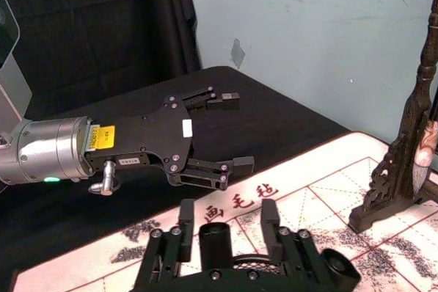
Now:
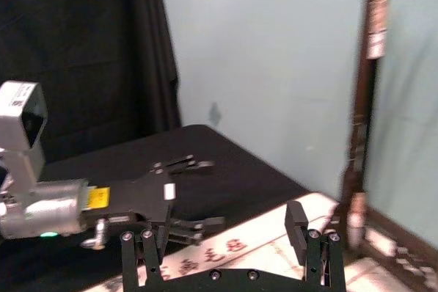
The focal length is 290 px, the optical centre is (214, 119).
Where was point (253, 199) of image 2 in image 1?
[284, 141]
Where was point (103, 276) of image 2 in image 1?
[123, 223]
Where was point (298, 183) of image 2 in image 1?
[336, 122]
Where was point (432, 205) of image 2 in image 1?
out of view
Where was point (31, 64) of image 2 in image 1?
[33, 5]
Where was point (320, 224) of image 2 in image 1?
[364, 168]
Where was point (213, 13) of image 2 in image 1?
out of view
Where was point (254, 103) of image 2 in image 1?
[282, 34]
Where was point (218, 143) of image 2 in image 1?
[241, 84]
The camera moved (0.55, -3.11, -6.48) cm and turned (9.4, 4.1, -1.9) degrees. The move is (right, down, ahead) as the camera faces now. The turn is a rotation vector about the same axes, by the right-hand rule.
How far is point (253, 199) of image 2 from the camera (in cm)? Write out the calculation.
Match in image 1: (284, 141)
Lens distortion: small
Without the rotation = (284, 141) rotated by (-9.4, -4.1, 1.9) degrees = (262, 191)
Disparity in x = 262 − 253 = 9 px, too small to triangulate
Estimated depth ≈ 51.7 cm
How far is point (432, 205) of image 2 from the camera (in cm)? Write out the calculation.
Match in image 1: out of view, so can't triangulate
Estimated depth ≈ 35.6 cm
